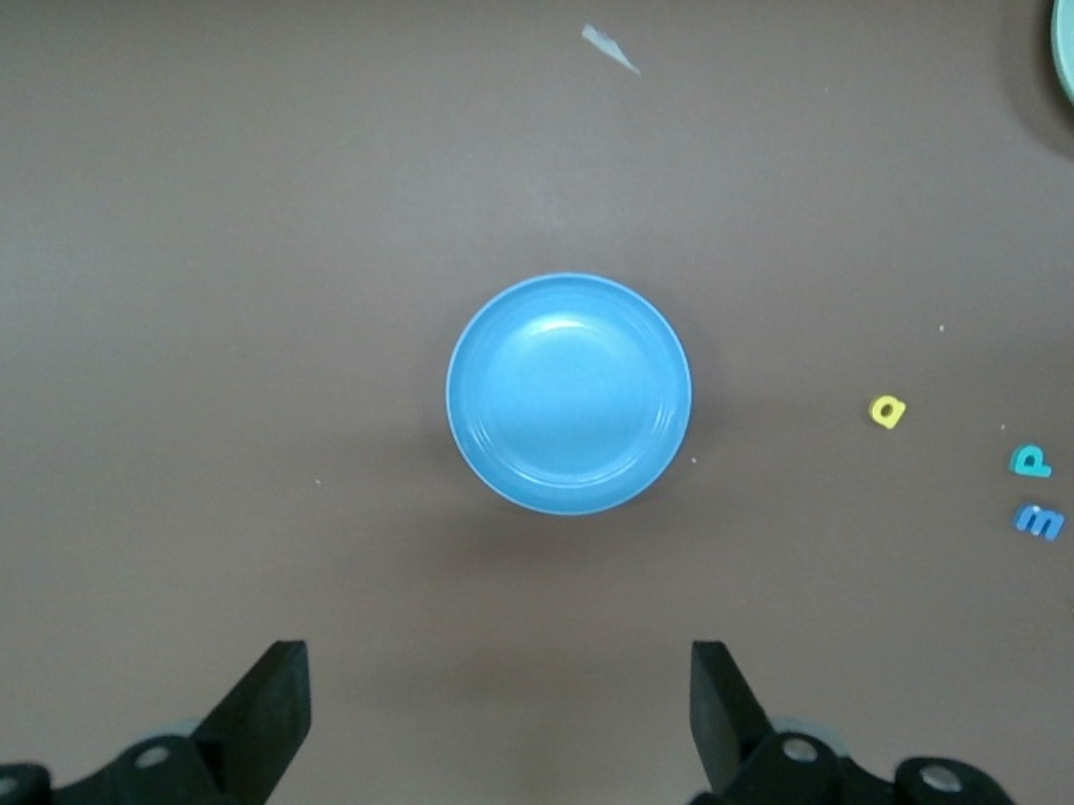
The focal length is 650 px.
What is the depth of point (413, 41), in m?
0.507
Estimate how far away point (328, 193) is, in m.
0.527
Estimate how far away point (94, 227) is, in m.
0.534
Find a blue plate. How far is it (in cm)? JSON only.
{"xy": [569, 394], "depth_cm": 54.6}
